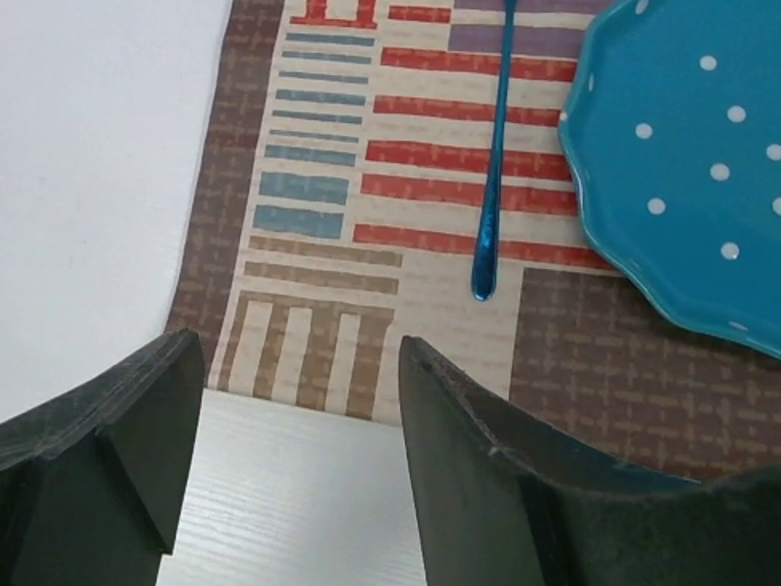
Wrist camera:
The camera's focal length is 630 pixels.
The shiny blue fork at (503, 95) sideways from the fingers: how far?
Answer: To line the gripper up with the shiny blue fork at (503, 95), it needs to move 3.8 in to the right.
